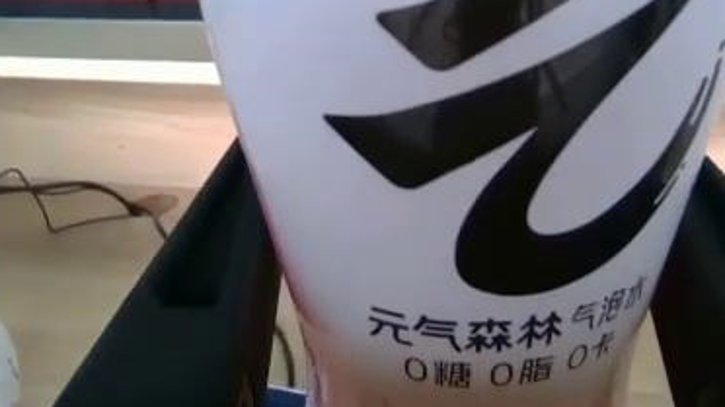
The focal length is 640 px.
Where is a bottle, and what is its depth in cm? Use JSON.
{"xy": [472, 230], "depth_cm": 7.2}
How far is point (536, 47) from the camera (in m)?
0.061
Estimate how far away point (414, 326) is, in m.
0.080
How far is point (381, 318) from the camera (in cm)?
8.1
